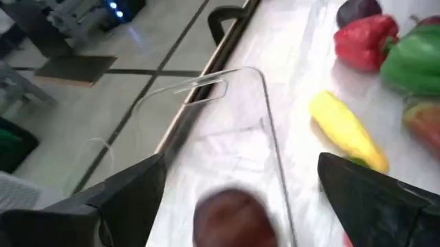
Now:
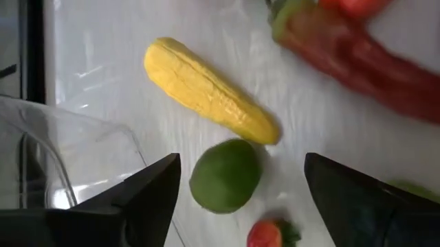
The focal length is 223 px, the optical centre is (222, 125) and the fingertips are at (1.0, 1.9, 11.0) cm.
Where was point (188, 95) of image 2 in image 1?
[335, 126]
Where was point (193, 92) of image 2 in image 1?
[339, 125]
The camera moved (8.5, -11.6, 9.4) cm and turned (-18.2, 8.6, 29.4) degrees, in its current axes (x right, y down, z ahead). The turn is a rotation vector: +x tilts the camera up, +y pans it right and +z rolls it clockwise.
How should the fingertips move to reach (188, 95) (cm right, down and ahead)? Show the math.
Match in image 1: (335, 126)
Lens distortion: small
Without the rotation = (335, 126) rotated by (18.2, -8.6, -29.4) degrees = (272, 8)
Shift in y = 8 - 95 = -87 px
Pixels from centre = 8 - 125 = -117 px
Depth = (focal length · move down - pixels from centre · move ahead) / shift = (223 · (-11.6) - (-117) · 9.4) / (-87) = (-2586.8 - (-1099.8)) / (-87) = -1487 / (-87) = 17.1 cm
Right of the camera = (x - centre x) · depth / focal length = (188 - 222) · 17.1 / 223 = -2.6 cm
Down from the camera = (y - centre y) · depth / focal length = (95 - 125) · 17.1 / 223 = -2.3 cm
Offset = (right, down, depth) - fingertips = (-2.6, -2.3, 17.1) - (1.0, 1.9, 11.0) = (-3.6, -4.2, 6.1) cm
Between the fingers? no
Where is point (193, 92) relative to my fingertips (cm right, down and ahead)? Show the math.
Match in image 1: (339, 125)
Lens distortion: small
Without the rotation = (339, 125) rotated by (18.2, -8.6, -29.4) degrees = (275, 5)
Shift in y = 5 - 92 = -87 px
Pixels from centre = 5 - 125 = -120 px
Depth = (focal length · move down - pixels from centre · move ahead) / shift = (223 · (-11.6) - (-120) · 9.4) / (-87) = (-2586.8 - (-1128)) / (-87) = -1458.8 / (-87) = 16.8 cm
Right of the camera = (x - centre x) · depth / focal length = (193 - 222) · 16.8 / 223 = -2.2 cm
Down from the camera = (y - centre y) · depth / focal length = (92 - 125) · 16.8 / 223 = -2.5 cm
Offset = (right, down, depth) - fingertips = (-2.2, -2.5, 16.8) - (1.0, 1.9, 11.0) = (-3.2, -4.4, 5.8) cm
Between the fingers? no
